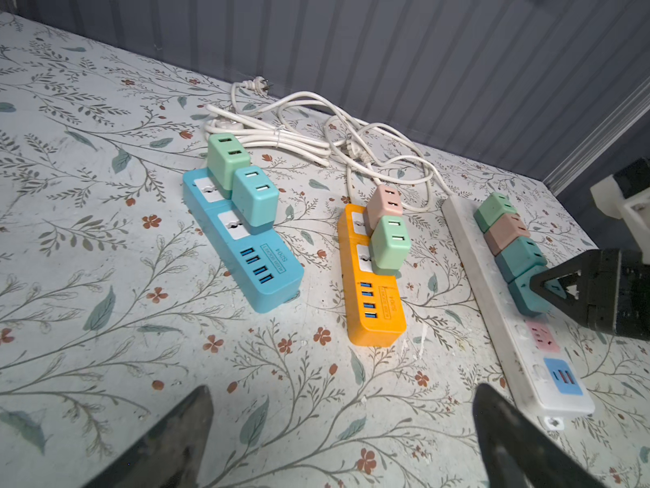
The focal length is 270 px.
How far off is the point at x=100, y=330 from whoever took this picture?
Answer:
0.213 m
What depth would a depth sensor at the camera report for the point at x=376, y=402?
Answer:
0.236 m
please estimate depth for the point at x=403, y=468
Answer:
0.211 m
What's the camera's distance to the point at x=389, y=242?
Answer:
0.253 m
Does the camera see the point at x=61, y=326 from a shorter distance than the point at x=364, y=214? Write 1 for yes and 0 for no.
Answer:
1
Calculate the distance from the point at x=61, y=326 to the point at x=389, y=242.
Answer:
0.258 m
